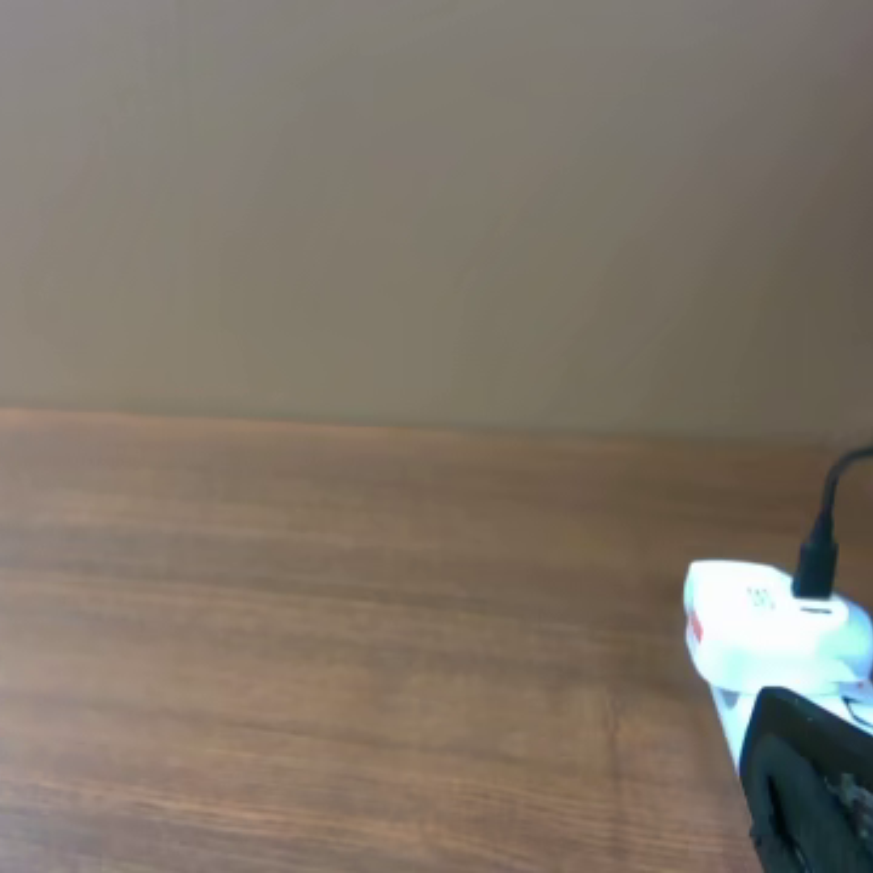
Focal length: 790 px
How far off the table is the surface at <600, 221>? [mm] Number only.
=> 164
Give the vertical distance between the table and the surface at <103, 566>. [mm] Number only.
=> 0
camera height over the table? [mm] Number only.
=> 260
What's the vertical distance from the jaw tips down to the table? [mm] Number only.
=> 188
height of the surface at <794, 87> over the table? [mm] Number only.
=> 249
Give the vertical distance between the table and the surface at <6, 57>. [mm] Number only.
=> 274
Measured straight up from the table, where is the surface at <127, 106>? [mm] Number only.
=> 240
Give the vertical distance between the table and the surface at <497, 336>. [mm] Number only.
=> 77
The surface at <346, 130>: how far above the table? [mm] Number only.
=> 223
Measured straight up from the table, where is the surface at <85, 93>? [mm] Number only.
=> 249
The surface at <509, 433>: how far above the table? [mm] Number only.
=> 0
